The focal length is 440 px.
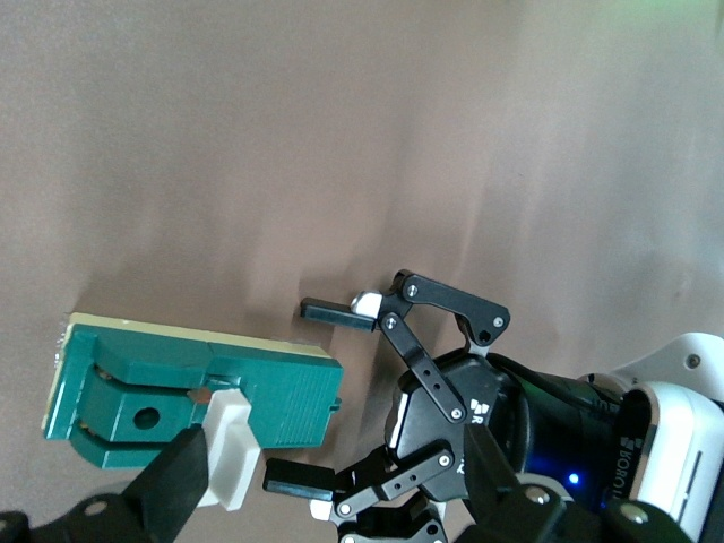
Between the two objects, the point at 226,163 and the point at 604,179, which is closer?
the point at 226,163

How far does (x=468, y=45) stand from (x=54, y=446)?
0.295 m

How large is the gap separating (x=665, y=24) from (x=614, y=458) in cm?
35.8

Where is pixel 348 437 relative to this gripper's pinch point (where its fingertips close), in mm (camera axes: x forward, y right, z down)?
(107, 1, 42)

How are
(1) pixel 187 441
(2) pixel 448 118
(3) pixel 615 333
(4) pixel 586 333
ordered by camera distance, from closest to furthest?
(1) pixel 187 441 < (2) pixel 448 118 < (4) pixel 586 333 < (3) pixel 615 333

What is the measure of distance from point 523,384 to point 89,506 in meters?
0.183

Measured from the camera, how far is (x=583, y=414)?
0.202 meters

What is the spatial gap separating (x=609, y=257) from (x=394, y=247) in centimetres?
23.0

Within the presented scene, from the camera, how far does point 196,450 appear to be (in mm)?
140

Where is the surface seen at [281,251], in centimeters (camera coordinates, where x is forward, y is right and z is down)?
(22.3, -4.2, -1.1)

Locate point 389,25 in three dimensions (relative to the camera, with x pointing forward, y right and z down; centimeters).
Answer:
(22.9, 1.3, -13.1)

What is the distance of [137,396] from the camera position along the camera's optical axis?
154 mm

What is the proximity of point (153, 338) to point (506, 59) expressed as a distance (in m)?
0.258

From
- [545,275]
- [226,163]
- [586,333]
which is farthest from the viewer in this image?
[586,333]

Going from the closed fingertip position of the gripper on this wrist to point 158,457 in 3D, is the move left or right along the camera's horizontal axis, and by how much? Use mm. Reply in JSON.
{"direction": "left", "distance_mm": 49}

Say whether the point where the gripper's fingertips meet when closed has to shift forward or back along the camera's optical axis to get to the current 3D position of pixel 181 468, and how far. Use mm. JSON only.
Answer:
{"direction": "back", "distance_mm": 34}

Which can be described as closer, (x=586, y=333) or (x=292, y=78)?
(x=292, y=78)

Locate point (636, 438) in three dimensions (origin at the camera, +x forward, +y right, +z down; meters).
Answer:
(0.178, 0.111, 0.068)

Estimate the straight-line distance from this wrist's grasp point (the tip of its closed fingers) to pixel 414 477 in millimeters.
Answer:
78

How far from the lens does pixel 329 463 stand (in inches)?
10.50

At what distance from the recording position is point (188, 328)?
20.3cm

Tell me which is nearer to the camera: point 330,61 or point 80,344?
point 80,344

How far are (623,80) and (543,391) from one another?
27.4 centimetres

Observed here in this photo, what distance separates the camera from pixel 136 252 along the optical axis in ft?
0.618

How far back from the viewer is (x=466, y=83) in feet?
0.861

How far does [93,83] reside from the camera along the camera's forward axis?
0.169 m

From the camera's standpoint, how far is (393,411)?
23.0 centimetres
